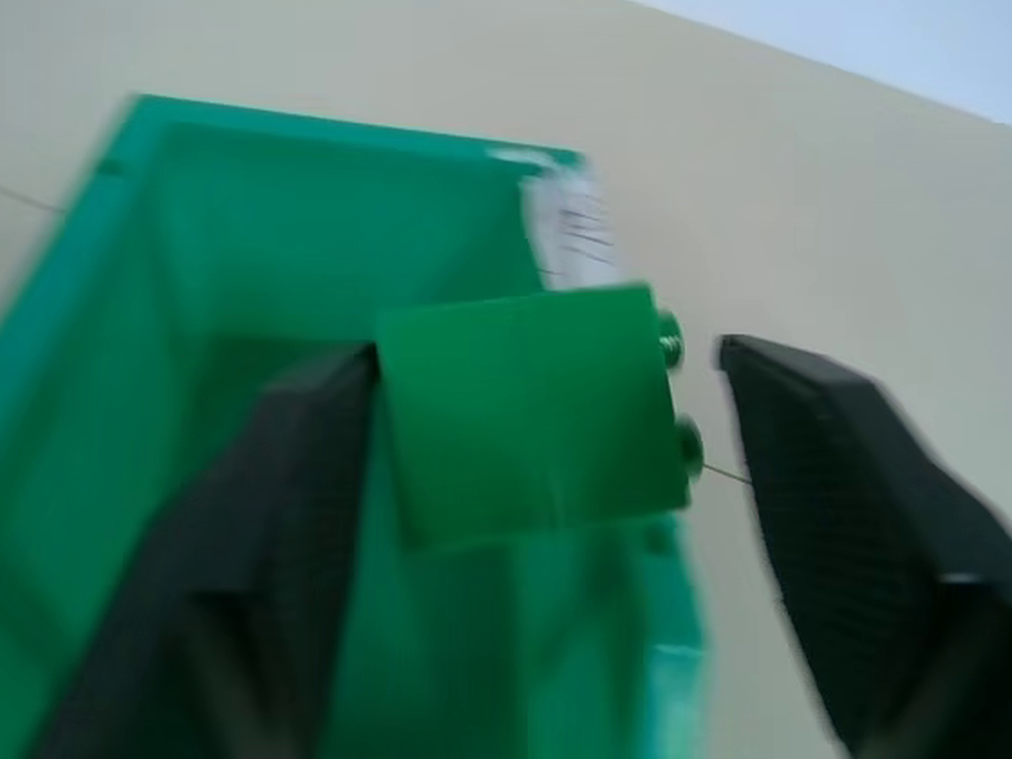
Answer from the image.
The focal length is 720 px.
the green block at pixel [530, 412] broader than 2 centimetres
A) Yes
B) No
A) Yes

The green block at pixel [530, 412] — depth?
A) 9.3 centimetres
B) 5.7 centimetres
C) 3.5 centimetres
A) 9.3 centimetres

